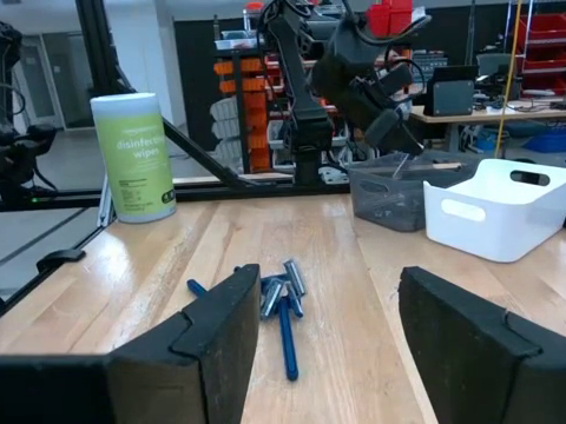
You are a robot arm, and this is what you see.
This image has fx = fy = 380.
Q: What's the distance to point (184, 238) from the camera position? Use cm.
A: It's 60.0 centimetres away.
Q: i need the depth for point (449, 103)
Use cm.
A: The depth is 225.6 centimetres.
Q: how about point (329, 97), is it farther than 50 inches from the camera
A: No
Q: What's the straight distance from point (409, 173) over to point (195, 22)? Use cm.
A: The distance is about 397.1 centimetres.
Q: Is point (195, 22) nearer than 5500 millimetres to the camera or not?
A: Yes
